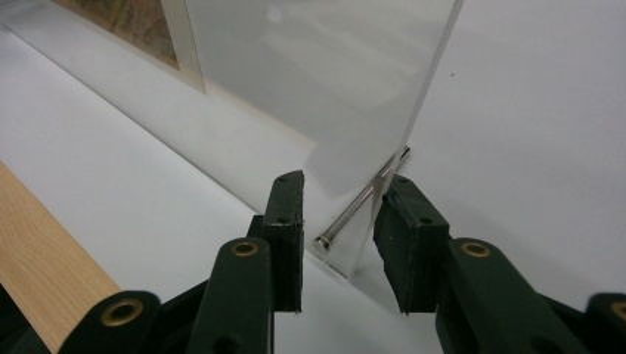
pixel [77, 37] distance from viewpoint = 23.1 centimetres
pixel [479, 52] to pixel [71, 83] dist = 25.7 centimetres
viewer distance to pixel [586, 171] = 14.8 centimetres
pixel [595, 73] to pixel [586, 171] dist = 7.0 centimetres
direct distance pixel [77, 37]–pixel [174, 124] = 12.4 centimetres
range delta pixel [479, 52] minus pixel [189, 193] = 3.6 centimetres
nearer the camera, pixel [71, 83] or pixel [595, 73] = pixel [595, 73]
